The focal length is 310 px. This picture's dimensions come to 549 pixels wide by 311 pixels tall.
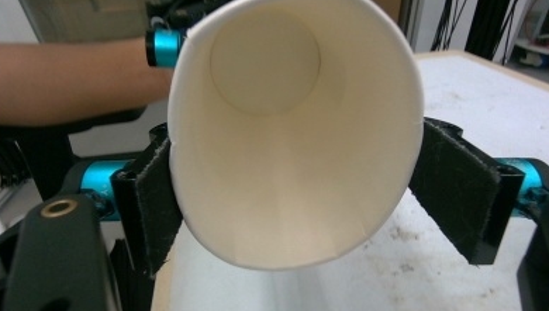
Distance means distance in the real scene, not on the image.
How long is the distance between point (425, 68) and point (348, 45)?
0.512 metres

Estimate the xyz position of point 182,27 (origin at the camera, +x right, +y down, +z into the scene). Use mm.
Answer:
(-42, -58, 138)

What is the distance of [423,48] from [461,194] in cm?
205.3

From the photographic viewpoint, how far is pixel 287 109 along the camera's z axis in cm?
17.7

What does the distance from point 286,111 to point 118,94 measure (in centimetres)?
23.0

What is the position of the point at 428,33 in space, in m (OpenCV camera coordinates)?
(0.910, -0.723, 1.780)

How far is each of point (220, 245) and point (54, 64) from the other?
0.321 meters

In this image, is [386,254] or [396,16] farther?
[396,16]

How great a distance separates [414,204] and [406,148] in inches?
7.64

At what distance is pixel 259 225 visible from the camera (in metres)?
0.105

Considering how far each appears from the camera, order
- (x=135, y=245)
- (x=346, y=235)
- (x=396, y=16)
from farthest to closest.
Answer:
1. (x=396, y=16)
2. (x=346, y=235)
3. (x=135, y=245)

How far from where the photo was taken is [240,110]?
6.85 inches

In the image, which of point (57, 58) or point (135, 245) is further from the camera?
point (57, 58)

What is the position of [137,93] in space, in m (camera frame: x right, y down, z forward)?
(-0.146, -0.066, 0.325)

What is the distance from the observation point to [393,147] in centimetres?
9.6

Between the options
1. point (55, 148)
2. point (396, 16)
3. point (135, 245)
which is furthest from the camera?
point (396, 16)

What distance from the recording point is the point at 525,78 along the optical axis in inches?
18.86

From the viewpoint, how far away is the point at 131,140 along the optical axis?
1.555 metres

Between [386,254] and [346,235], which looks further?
[386,254]

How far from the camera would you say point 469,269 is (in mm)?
207

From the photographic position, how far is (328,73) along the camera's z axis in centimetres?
15.4

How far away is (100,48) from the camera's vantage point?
31.2cm

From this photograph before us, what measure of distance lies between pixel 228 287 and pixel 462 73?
1.678 feet
